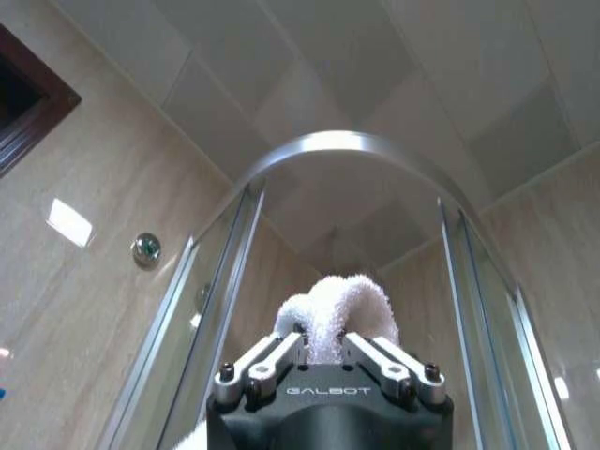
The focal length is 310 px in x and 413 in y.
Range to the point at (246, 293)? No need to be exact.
1334 millimeters.
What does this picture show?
It shows your gripper holding a fluffy white cloth in front of a shower enclosure with a curved metal rail and glass panels, seen from below.
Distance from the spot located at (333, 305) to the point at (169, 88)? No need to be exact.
1312 millimeters.
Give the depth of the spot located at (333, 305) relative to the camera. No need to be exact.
182 millimeters.
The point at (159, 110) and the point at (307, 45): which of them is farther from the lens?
The point at (159, 110).
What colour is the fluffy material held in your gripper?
White, with a slight pinkish tint
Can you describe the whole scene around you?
You are looking up at a shower enclosure with glass panels and a curved, shiny metal rail across the top. The walls are glossy beige and the ceiling has panels in different shades of grey, with a dark wooden frame at the upper left. In front, your black and silver gripper holds a fluffy white cloth.
